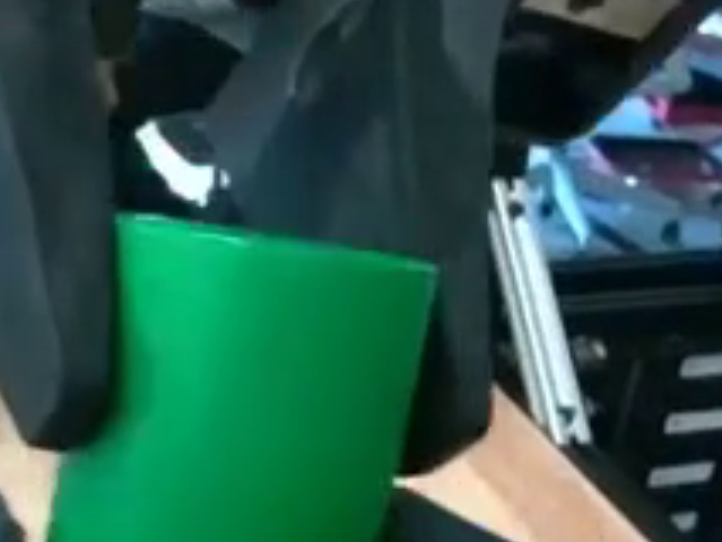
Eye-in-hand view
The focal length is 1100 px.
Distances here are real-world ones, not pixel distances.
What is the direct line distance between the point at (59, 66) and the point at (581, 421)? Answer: 55.9 cm
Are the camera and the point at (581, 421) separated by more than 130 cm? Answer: no
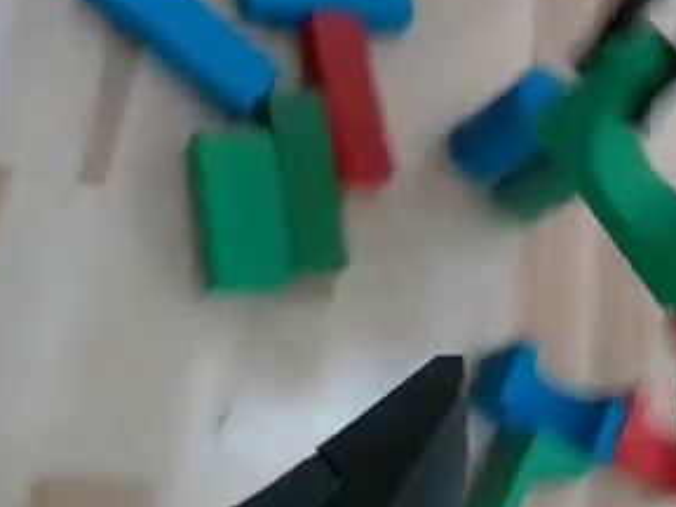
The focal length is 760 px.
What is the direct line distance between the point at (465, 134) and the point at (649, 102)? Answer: 17.8 cm
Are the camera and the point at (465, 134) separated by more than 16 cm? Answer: yes
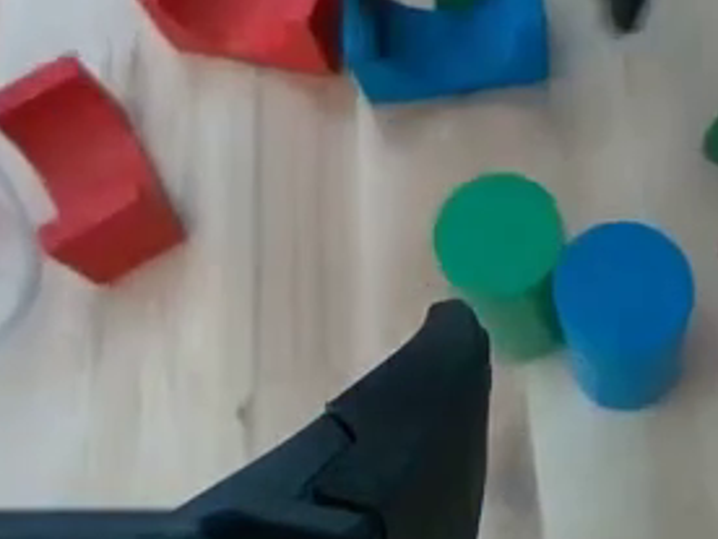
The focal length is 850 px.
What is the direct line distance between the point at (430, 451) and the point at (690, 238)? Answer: 18.7 cm
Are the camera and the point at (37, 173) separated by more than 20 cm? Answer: yes
